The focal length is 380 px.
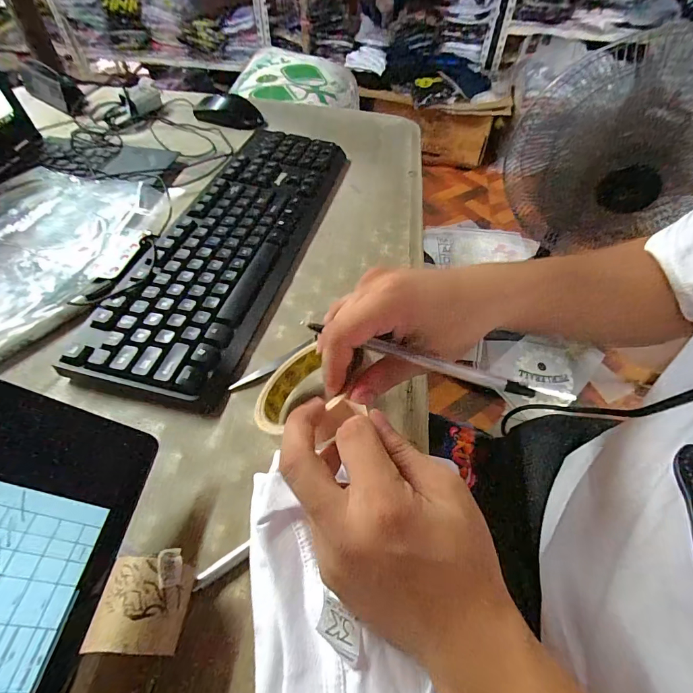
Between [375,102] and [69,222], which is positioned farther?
[375,102]

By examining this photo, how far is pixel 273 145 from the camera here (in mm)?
540

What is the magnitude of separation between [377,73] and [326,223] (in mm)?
2100

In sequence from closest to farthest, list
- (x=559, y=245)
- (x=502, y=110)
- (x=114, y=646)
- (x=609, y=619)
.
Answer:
(x=114, y=646), (x=609, y=619), (x=559, y=245), (x=502, y=110)

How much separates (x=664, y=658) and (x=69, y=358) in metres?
0.457

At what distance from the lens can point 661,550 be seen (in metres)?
0.239

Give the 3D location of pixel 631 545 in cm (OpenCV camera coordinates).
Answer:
(19.2, 13.4, 25.8)

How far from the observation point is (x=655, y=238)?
0.983ft

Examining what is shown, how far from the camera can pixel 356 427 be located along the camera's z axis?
19.0 centimetres

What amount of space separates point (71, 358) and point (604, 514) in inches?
16.95

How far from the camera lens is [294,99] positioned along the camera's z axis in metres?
0.918

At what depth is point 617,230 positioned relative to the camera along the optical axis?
787mm

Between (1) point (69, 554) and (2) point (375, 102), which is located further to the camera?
(2) point (375, 102)

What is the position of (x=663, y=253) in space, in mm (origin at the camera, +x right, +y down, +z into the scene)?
(238, -70, 287)

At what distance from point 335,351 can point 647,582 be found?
0.250m

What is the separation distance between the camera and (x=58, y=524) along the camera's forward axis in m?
0.196

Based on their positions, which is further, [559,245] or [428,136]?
[428,136]

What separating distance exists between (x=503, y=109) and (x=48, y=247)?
89.86 inches

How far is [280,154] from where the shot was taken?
1.725 ft

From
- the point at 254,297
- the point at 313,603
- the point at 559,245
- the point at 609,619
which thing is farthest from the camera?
the point at 559,245

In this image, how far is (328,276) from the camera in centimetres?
42.2

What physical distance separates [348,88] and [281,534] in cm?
115.1

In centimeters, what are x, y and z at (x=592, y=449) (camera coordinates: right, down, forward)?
(21.4, 9.0, 33.4)
